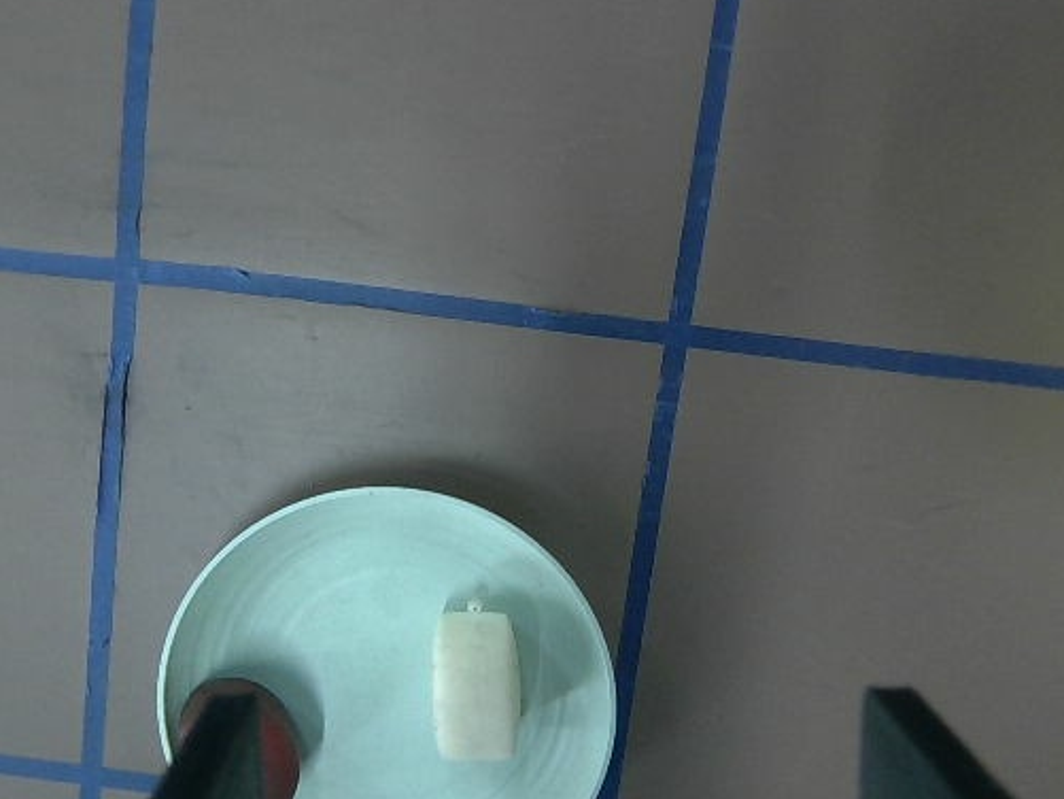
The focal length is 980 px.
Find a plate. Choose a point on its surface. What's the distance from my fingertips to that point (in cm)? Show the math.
Where the fingertips would meet: at (553, 715), depth ≈ 16.0 cm
Plate: at (317, 604), depth ≈ 44.5 cm
Forward = object depth - fingertip depth = 44.5 - 16.0 = 28.5 cm
Right of the fingertips ≈ -8.6 cm
Down from the fingertips ≈ 5.4 cm
Distance = sqrt(forward^2 + right^2 + down^2) = sqrt(28.5^2 + (-8.6)^2 + 5.4^2) = 30.3 cm
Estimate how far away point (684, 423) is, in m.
0.434
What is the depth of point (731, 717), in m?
0.452
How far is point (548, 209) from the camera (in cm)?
42.3
